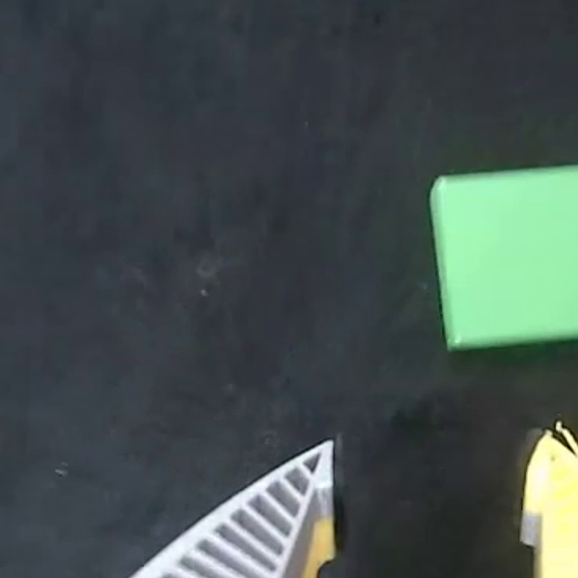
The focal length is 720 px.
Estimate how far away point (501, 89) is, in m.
0.158
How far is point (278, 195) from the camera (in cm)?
15.4
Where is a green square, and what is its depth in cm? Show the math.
Location: (525, 250)
Endpoints: (518, 171), (534, 342)
Size in pixels = sqrt((534 - 518)^2 + (342 - 171)^2) = 172 px
Physical size ≈ 3.5 cm
Depth = focal length * physical size / size in pixels = 720 * 3.5 / 172 = 14.7 cm
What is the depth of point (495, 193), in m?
0.147
